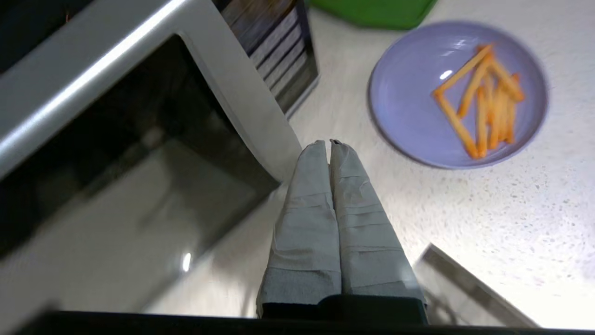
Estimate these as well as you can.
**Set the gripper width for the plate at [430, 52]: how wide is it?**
About 7.9 in.

